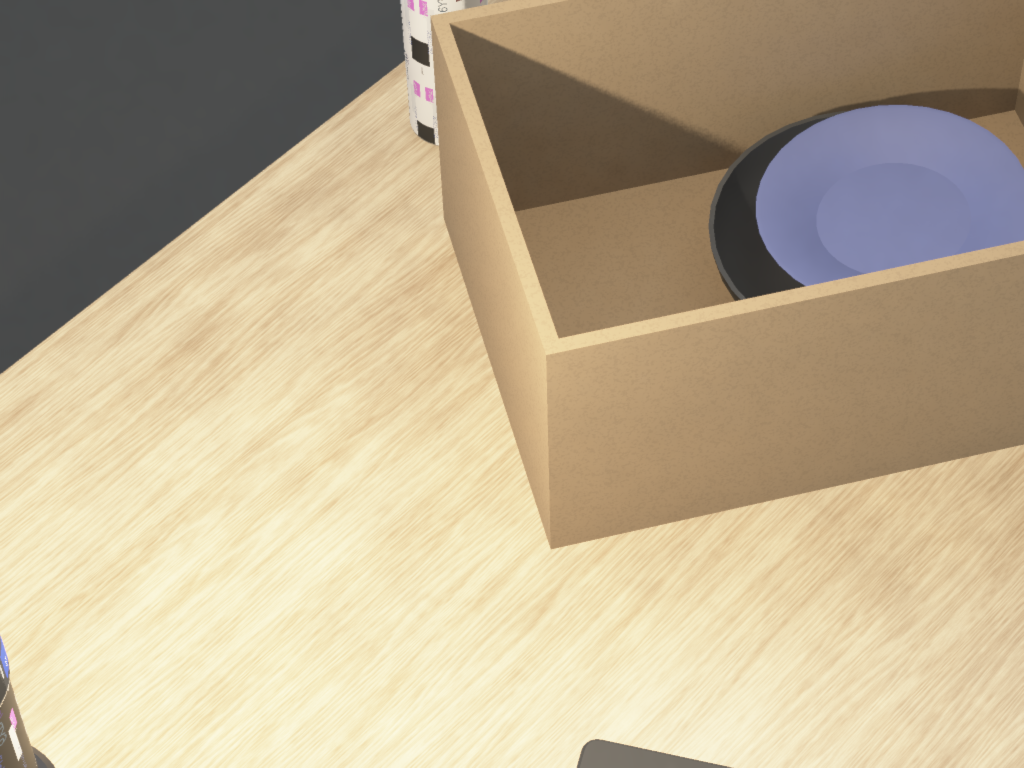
Input: What's the camera's distance to the plate at (887, 193)?
Output: 1.56m
Input: How far is the plate at (887, 193) located from pixel (217, 440)?
Output: 0.42m
Input: What depth would a depth sensor at the camera report for pixel (649, 382)?
Output: 1.36m
Input: Measure pixel (602, 751) to pixel (877, 480), straight line.
Output: 0.24m
Input: Pixel (877, 480): less than 2m from camera?
Output: yes
Input: Estimate how far from the lens pixel (521, 435) is.
Output: 1.48m
Input: How much distance lies between pixel (17, 469) and pixel (601, 373), point to point?
Output: 0.37m
